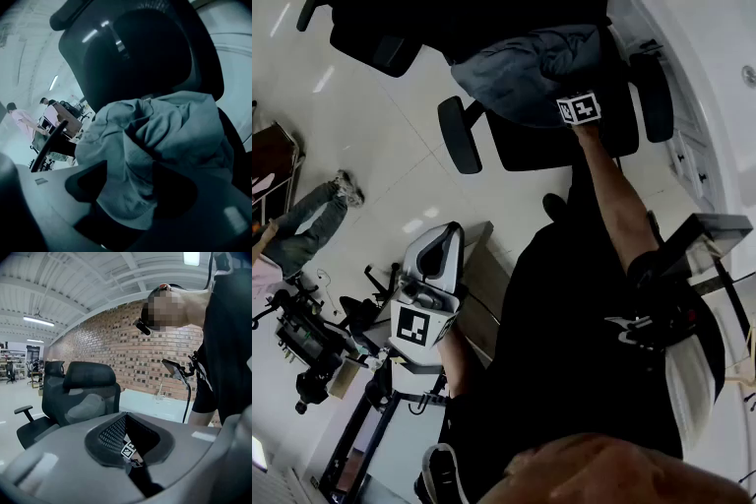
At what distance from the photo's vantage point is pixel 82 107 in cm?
244.1

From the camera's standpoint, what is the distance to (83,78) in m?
0.224

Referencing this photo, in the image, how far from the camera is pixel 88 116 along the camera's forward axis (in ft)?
8.195

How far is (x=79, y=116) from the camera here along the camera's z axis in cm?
237.3

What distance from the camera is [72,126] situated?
4.908 feet
